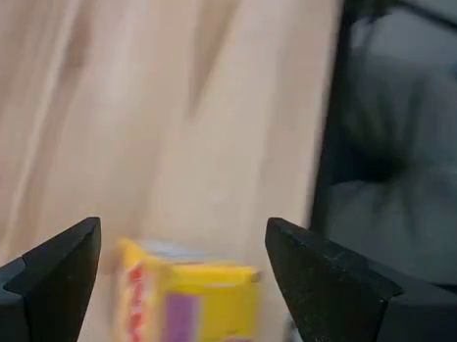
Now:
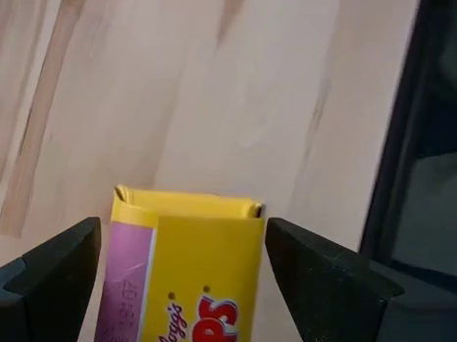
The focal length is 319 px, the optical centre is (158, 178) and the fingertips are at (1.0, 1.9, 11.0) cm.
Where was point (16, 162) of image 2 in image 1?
[16, 223]
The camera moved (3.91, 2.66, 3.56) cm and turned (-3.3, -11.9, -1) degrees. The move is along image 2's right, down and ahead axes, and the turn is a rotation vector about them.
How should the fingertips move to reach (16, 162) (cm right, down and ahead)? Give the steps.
Match in image 1: (16, 223)
Lens distortion: small
Corrected for the turn = (16, 223) rotated by (3.3, 11.9, 1) degrees = (90, 200)
Parallax in x = 90 − 16 = 74 px
Pixels from centre = 90 − 158 = -68 px
Depth = (focal length × move right − pixels from centre × move ahead) ÷ parallax = (319 × 3.91 − (-68) × 3.56) ÷ 74 = (1247.29 − (-242.08)) ÷ 74 = 1489.37 ÷ 74 = 20.1 cm
Right of the camera ≈ -9.1 cm
Down from the camera ≈ -1.0 cm
Offset = (right, down, depth) − fingertips = (-9.1, -1.0, 20.1) − (1.0, 1.9, 11.0) = (-10.1, -2.9, 9.1) cm
Between the fingers? no
